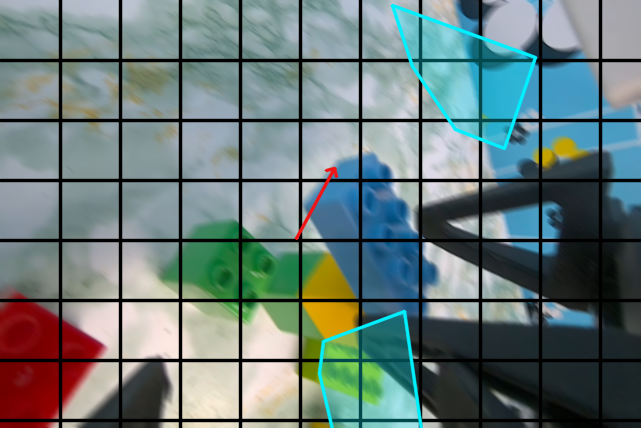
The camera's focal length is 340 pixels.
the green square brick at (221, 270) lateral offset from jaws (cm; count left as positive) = 3.1
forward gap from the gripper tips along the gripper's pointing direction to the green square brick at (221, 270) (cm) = 5.0
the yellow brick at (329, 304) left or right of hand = right
